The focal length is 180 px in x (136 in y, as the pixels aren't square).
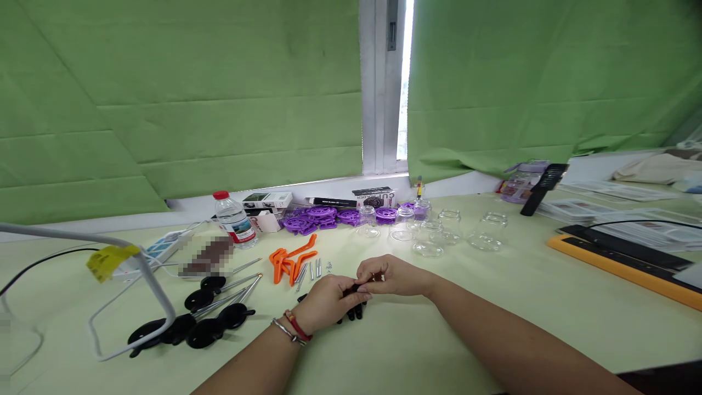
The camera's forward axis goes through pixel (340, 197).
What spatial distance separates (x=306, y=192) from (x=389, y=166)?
37.2 centimetres

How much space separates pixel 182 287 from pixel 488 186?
1.106 meters

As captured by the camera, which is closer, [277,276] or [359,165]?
[277,276]

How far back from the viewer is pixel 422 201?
2.205 ft

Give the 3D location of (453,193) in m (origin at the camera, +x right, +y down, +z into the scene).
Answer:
(0.493, -0.024, 0.765)

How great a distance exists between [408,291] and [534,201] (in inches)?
23.18

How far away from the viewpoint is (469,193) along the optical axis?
0.774 meters

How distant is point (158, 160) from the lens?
525 millimetres

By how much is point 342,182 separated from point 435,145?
39.7cm

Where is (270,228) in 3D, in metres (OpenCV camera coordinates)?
(-0.231, 0.137, 0.574)

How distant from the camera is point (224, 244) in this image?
492 millimetres

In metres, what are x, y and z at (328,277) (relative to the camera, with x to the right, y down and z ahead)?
(-0.020, 0.174, 0.287)

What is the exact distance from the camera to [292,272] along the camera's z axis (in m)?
0.391

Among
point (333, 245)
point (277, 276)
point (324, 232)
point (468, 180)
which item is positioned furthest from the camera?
point (468, 180)

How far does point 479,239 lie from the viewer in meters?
0.436

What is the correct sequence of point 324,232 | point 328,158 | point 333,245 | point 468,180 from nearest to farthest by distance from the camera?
point 333,245
point 324,232
point 328,158
point 468,180

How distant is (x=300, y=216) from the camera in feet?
2.111

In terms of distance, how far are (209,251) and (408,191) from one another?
69.5 centimetres

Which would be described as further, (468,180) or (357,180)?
(468,180)

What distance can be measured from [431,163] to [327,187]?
42.6 centimetres

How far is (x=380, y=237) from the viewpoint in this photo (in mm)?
509

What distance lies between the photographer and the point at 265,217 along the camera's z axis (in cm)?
54.5
